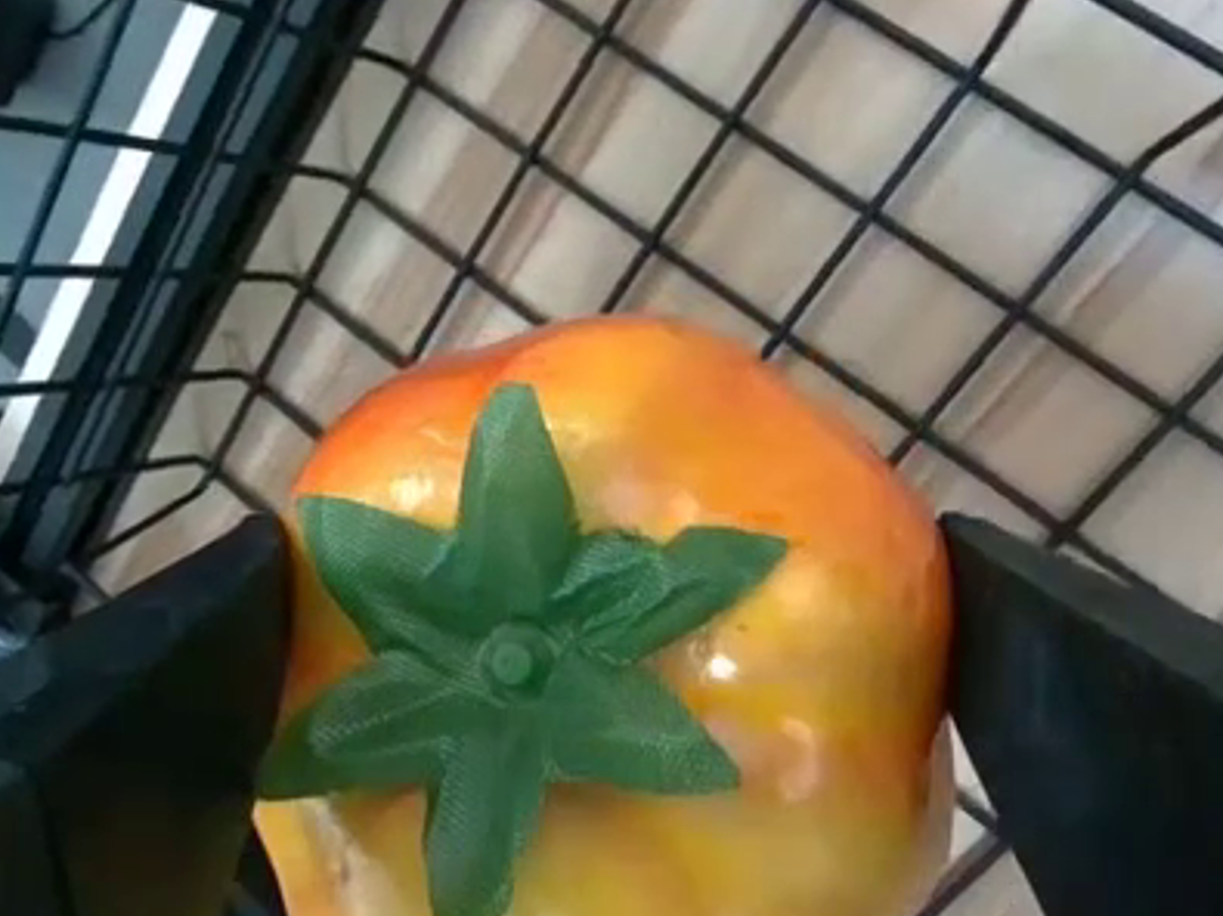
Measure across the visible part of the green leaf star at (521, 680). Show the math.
Physical size ≈ 4.2 cm
Opposite edges: (307, 553), (706, 791)
Size in the image = √((706 - 307)² + (791 - 553)²) = 465 px
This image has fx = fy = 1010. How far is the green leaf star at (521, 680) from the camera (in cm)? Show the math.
Distance = focal length · physical size / size in the image = 1010 · 4.2 / 465 = 9.1 cm
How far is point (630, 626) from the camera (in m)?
0.09
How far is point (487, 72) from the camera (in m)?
0.19
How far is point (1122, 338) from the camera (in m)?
0.16
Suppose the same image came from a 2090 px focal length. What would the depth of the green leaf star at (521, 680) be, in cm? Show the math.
Distance = focal length · physical size / size in the image = 2090 · 4.2 / 465 = 18.9 cm
